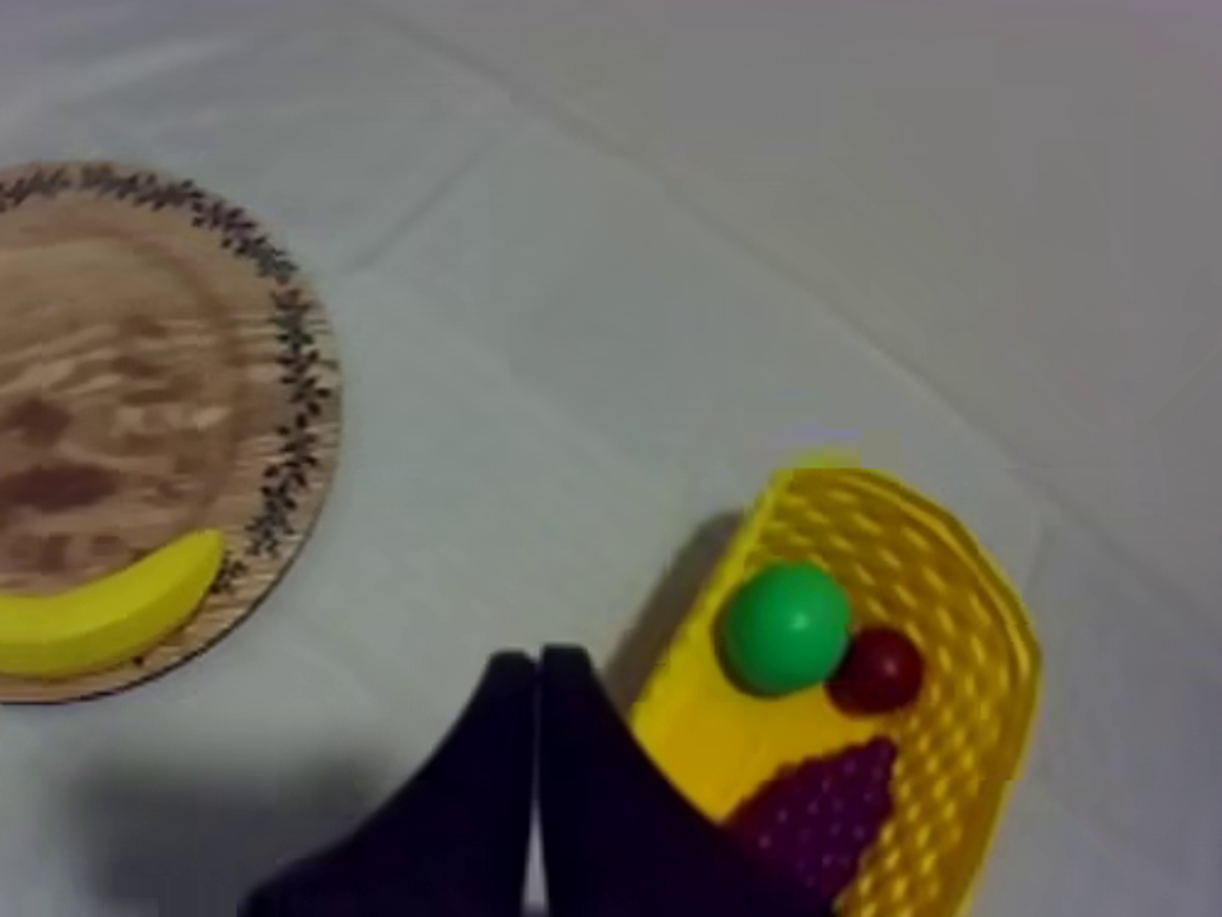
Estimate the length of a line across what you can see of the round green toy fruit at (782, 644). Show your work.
Real size ≈ 6.5 cm
Opposite edges: (782, 562), (782, 696)
Apparent size = 696 - 562 = 134 px
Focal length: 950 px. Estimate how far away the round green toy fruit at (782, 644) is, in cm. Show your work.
Distance = focal length * real size / apparent size = 950 * 6.5 / 134 = 46.1 cm
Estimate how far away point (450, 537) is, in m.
0.45
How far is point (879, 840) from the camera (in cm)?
41.3
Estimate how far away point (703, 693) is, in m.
0.45
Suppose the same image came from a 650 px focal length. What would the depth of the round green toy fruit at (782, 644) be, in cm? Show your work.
Distance = focal length * real size / apparent size = 650 * 6.5 / 134 = 31.5 cm
